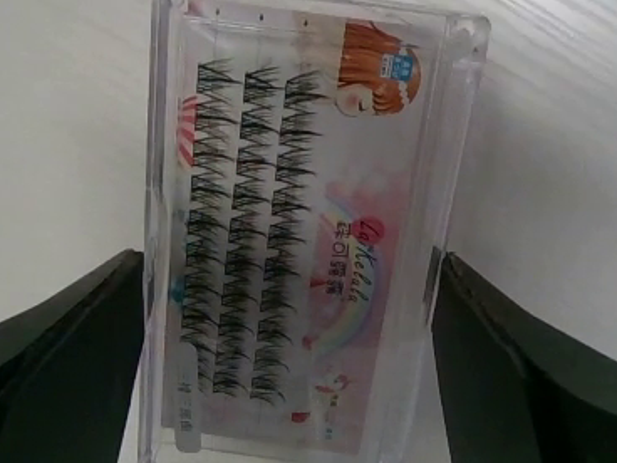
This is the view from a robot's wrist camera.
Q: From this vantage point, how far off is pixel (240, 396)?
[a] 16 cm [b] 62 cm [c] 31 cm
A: [a]
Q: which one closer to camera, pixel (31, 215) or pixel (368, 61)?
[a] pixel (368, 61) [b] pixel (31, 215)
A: [a]
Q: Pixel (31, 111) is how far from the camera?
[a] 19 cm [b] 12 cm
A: [a]
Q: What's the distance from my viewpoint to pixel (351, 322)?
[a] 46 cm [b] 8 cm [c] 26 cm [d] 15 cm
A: [d]
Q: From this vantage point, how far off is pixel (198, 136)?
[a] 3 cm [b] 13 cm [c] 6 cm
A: [b]
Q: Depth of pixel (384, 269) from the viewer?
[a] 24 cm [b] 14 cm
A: [b]
